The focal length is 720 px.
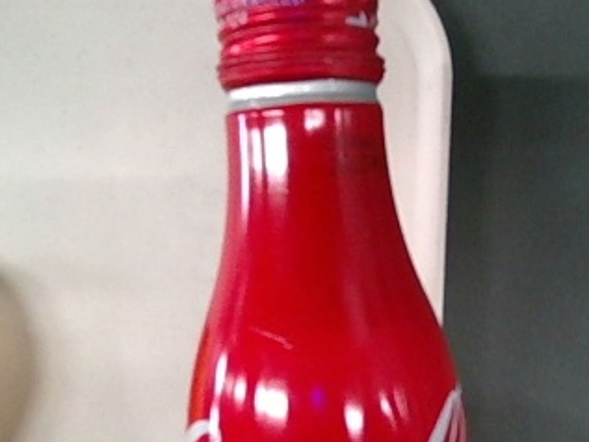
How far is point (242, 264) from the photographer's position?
117 millimetres

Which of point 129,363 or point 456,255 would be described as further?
point 129,363

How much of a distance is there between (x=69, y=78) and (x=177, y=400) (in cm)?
10.3

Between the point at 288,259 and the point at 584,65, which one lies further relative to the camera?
the point at 584,65

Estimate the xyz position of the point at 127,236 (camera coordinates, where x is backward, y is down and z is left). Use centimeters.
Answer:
(-22.7, 0.5, 5.0)

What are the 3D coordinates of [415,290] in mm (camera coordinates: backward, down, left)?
(-119, 12, -20)

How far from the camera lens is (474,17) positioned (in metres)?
0.199

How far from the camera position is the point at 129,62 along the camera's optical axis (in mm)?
222

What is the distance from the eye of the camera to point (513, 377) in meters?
0.205

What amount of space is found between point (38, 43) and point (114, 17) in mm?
25

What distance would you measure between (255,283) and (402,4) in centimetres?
11.5

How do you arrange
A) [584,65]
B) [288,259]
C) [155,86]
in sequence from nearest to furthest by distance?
1. [288,259]
2. [584,65]
3. [155,86]

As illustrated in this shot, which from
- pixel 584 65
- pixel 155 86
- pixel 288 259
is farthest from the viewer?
pixel 155 86

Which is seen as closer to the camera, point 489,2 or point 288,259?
point 288,259

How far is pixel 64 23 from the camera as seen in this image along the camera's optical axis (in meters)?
0.225

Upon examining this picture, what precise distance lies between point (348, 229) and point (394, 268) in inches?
0.41

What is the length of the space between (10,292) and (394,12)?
0.147m

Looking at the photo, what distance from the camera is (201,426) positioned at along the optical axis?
0.387 ft

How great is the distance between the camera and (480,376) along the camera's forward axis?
20.7 centimetres

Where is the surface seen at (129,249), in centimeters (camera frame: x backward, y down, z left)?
(-22.7, 0.9, 5.0)

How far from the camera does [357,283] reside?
0.112m

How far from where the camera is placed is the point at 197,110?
21.8 cm

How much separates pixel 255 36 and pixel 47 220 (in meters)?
0.139
